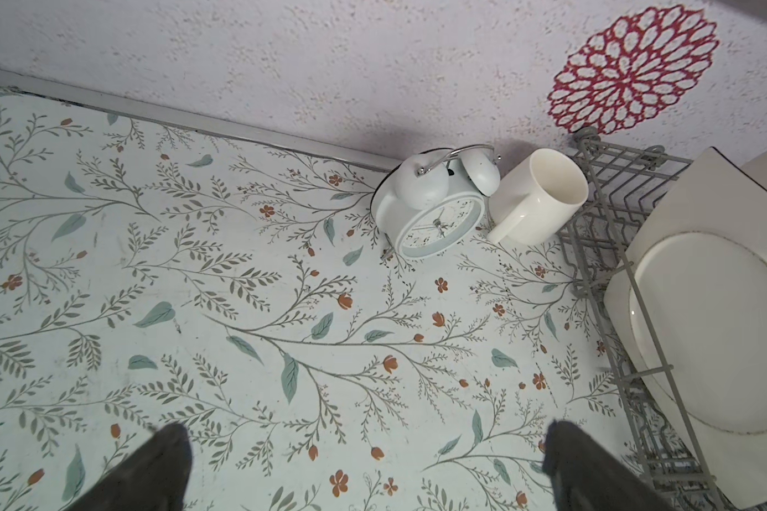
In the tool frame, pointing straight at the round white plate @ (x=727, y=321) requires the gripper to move down.
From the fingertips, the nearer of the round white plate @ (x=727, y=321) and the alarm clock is the alarm clock.
